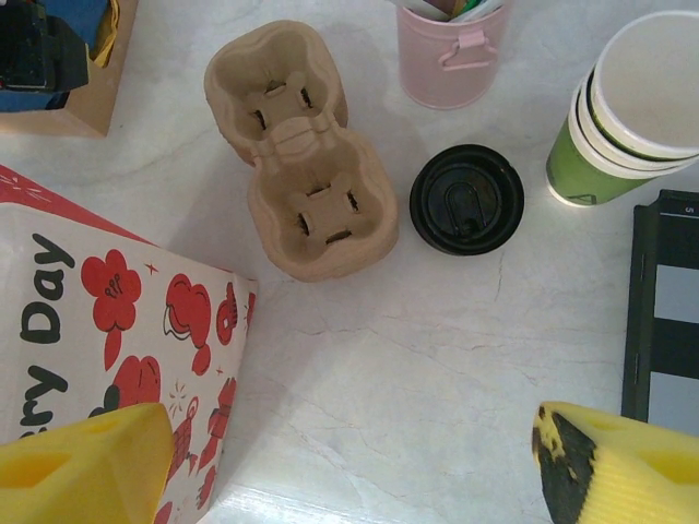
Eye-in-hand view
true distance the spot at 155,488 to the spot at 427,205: 31.3cm
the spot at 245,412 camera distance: 38.8cm
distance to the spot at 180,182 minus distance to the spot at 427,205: 7.7cm
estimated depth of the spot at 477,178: 36.4cm
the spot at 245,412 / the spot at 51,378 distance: 24.3cm
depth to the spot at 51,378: 16.4cm
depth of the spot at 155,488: 8.7cm
